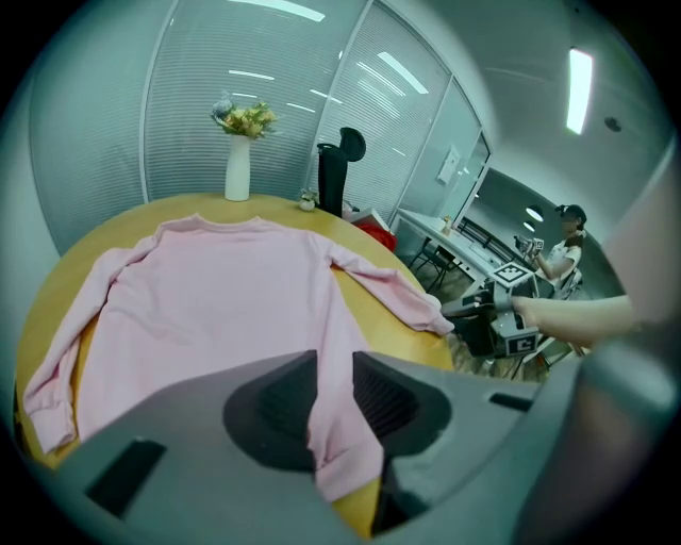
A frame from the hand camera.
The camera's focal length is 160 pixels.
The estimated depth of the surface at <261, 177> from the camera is 92.4 cm.
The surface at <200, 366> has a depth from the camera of 13.0 cm.
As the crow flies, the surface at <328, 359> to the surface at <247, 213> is 49.5 cm.
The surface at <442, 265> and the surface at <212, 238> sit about 210.8 cm from each other.
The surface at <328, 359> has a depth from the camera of 18.8 cm.
